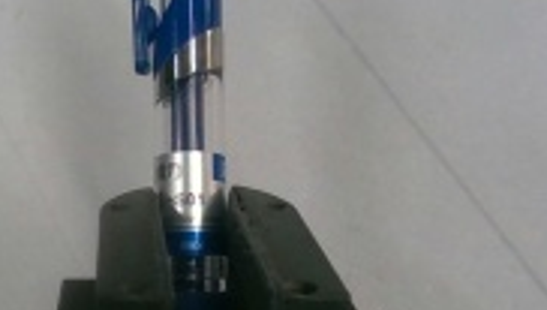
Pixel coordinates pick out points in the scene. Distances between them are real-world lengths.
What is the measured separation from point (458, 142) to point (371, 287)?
0.144 feet

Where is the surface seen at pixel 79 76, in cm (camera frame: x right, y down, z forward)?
(-5.3, -2.2, 17.4)

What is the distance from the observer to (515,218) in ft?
0.563

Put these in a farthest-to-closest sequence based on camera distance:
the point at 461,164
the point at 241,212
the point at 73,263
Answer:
the point at 461,164 > the point at 73,263 > the point at 241,212

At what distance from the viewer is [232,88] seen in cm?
17.7

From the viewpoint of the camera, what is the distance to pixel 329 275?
7.9cm

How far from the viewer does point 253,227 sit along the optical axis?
0.295 feet

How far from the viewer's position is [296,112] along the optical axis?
0.176 m

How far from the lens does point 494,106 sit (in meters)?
0.182

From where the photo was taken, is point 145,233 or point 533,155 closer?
point 145,233

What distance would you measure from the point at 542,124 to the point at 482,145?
0.053ft

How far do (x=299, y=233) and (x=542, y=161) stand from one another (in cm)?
10.8

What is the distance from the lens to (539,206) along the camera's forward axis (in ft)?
0.569

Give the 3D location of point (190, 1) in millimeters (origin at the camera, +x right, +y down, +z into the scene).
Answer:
(-12, -22, 93)

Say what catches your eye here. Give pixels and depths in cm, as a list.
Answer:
- blue pen (181,43): 9.3 cm

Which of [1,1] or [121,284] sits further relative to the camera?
[1,1]

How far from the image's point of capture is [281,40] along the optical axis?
184mm
